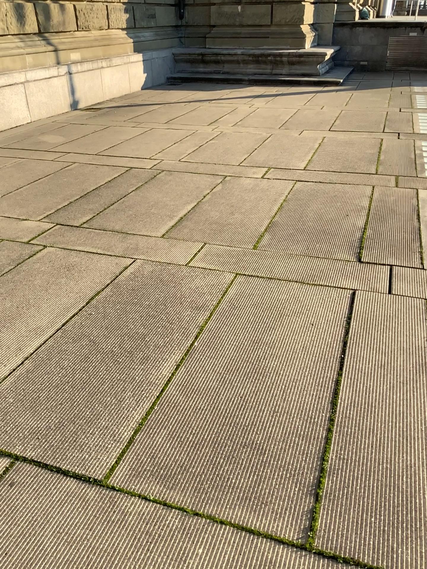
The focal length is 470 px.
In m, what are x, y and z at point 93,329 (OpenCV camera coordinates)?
(-0.65, 0.28, 2.56)

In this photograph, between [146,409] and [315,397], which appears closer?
[146,409]

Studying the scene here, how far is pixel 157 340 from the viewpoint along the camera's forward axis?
2455 millimetres

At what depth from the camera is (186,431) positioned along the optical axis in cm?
191

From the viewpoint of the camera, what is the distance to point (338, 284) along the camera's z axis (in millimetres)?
2934

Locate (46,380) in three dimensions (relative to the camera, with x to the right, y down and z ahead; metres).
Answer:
(-0.78, 0.48, 2.20)

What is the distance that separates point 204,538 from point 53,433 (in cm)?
77

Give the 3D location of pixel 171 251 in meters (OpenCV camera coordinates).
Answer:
(-0.30, -0.20, 3.40)

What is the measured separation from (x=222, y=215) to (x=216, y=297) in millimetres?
1335

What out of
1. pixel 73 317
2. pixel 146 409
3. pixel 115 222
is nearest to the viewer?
pixel 146 409

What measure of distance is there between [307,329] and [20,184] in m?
3.72

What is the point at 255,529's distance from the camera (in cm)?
139

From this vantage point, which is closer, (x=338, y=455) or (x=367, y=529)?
(x=367, y=529)

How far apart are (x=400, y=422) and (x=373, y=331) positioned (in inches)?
25.1

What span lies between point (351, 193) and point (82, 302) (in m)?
2.75

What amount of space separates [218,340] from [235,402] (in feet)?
1.52

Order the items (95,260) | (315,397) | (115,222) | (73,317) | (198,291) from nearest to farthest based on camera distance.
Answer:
(315,397)
(73,317)
(198,291)
(95,260)
(115,222)

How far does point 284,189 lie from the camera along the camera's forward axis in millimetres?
4543

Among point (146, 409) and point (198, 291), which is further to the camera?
point (198, 291)

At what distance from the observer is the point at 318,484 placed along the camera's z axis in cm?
167

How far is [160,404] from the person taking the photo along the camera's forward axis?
2059mm

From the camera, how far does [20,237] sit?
3.71 meters

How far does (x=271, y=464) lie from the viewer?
175 cm
